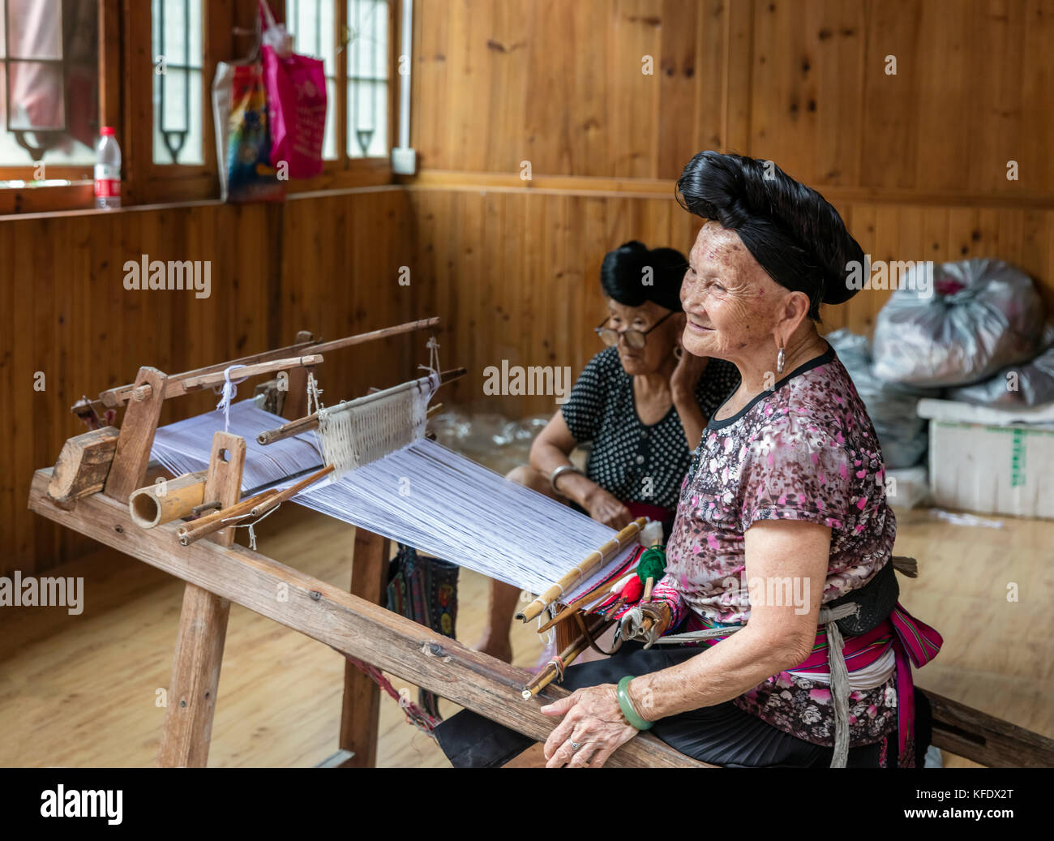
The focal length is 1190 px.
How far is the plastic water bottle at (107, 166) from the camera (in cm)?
367.4
